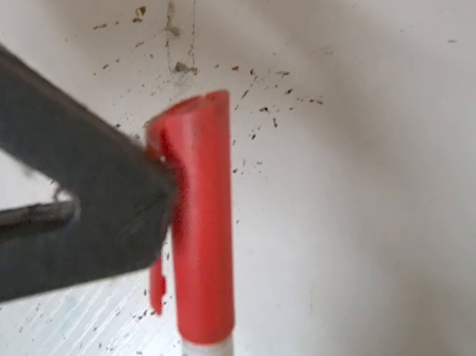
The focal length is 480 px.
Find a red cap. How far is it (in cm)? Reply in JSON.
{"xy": [189, 135], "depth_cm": 7.3}
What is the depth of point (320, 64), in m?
0.161
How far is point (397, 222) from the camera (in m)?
0.143
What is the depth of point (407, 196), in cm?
14.3
